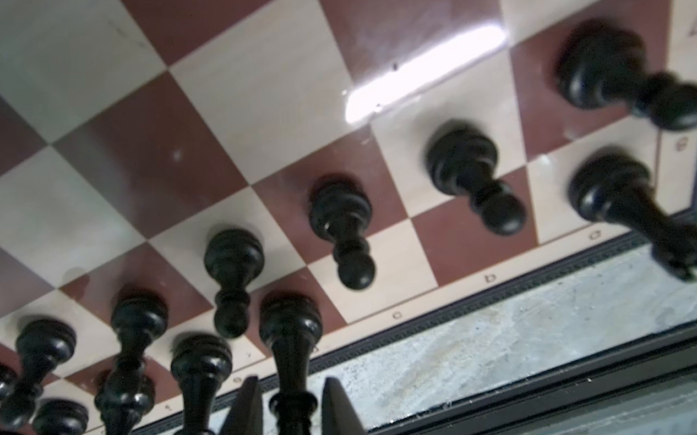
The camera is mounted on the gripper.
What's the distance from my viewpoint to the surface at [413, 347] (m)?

approximately 0.175 m

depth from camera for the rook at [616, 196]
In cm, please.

approximately 10.1 cm

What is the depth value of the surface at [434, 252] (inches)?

approximately 4.5 in

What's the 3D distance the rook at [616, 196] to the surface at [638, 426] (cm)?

approximately 22.1 cm

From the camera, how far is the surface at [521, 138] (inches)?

approximately 3.7 in

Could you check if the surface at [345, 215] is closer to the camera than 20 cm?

yes

